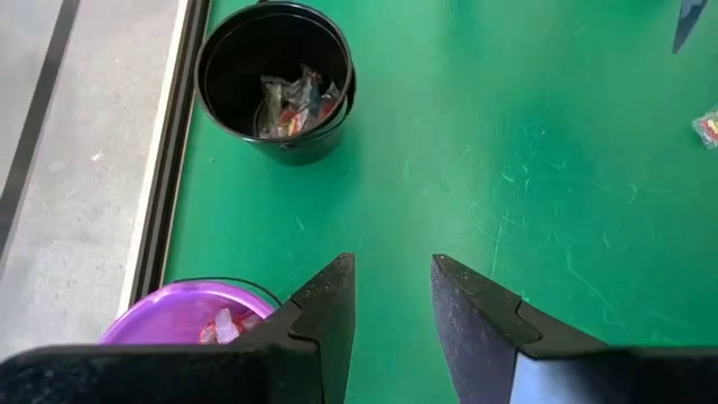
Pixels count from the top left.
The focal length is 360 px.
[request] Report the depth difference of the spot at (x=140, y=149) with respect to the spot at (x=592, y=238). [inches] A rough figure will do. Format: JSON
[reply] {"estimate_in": 37}
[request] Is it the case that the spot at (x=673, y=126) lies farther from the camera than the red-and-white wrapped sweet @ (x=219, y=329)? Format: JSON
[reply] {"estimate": true}
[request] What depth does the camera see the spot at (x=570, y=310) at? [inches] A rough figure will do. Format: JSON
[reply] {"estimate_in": 15}
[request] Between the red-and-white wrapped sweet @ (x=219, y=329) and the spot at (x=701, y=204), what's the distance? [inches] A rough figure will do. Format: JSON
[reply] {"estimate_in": 21}
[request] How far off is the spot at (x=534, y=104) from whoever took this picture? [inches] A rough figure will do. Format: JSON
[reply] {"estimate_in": 17}
